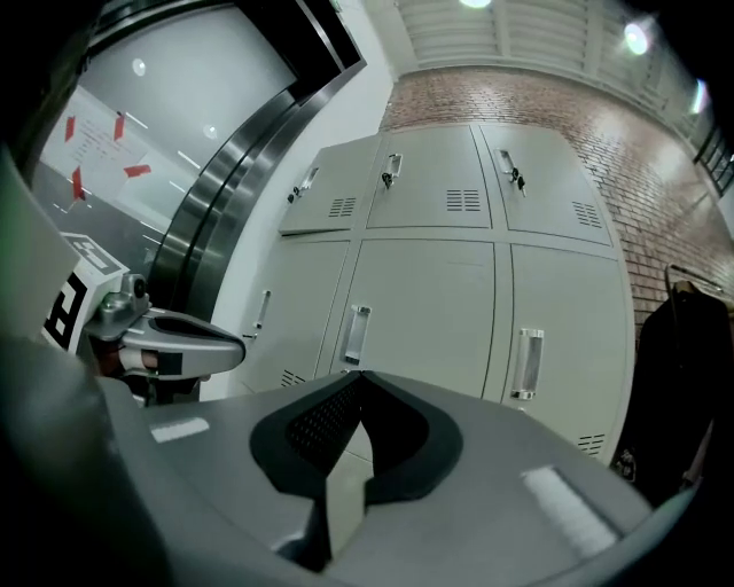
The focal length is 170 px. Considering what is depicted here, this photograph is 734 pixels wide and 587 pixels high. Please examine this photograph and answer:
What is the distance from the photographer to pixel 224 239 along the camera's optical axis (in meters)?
0.382

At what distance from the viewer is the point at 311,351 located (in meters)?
0.343

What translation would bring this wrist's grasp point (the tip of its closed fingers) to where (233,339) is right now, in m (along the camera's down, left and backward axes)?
(-0.005, 0.120, -0.031)

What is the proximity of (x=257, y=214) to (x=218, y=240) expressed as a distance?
6.04 inches

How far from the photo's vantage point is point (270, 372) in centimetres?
36.8

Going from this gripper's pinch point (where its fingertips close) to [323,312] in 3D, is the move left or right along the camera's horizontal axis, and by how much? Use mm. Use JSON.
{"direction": "left", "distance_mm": 84}

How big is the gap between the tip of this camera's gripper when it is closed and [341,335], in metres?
0.230

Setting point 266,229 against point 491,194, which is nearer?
point 491,194

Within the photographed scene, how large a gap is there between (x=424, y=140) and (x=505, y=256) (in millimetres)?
421

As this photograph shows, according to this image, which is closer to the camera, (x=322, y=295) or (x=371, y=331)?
(x=371, y=331)

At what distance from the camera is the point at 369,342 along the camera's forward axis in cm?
30.4

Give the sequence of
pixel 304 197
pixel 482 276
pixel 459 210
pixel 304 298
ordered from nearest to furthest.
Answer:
pixel 482 276
pixel 459 210
pixel 304 298
pixel 304 197

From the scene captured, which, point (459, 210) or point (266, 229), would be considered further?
point (266, 229)

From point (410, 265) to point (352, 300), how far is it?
13.1cm

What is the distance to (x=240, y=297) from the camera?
0.452 meters

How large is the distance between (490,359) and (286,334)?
412 mm

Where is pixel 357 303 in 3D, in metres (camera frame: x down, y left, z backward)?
(0.028, 0.019, -0.337)

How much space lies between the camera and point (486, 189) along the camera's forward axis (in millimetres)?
297

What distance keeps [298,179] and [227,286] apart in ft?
1.548

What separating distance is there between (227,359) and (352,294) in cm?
24.9

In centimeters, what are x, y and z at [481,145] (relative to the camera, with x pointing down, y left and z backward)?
(-38.5, -30.5, -33.1)

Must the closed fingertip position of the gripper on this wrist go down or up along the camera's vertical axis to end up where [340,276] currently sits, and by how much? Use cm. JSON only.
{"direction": "up", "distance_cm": 8.0}

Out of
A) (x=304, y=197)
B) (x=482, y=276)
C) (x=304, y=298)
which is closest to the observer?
(x=482, y=276)

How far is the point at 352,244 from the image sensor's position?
386 mm

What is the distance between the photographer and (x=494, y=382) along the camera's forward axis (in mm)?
208

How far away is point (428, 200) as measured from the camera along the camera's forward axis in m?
0.345

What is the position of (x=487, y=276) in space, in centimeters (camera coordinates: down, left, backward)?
(-2.1, -20.4, -25.7)
